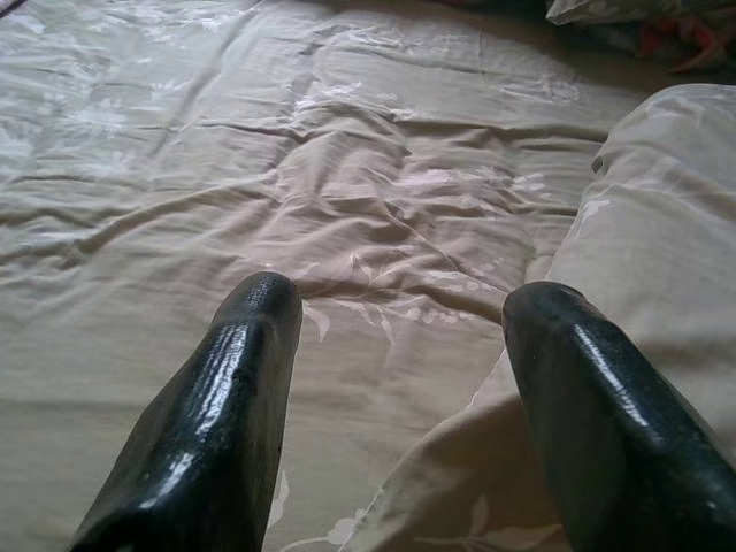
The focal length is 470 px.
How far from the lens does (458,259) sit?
463 millimetres

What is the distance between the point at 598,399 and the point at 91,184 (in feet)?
1.78

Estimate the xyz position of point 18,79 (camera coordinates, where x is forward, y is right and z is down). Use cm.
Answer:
(60.4, -46.0, -25.6)

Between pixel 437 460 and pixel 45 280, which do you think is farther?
pixel 45 280

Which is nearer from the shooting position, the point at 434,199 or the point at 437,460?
the point at 437,460

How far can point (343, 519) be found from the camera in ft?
0.96

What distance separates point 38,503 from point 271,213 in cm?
30.3

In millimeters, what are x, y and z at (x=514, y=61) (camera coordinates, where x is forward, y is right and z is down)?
(785, 252, -365)

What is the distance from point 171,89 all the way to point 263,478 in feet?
2.22

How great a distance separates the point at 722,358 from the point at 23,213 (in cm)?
58.3

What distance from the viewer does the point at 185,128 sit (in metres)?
0.57

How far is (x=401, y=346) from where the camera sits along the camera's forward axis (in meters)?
0.39

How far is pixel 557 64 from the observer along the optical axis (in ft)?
2.60

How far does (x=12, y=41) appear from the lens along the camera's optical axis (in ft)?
2.19

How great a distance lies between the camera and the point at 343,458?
318 millimetres

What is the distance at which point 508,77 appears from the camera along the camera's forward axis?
29.44 inches

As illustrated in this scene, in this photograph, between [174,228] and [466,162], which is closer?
[174,228]
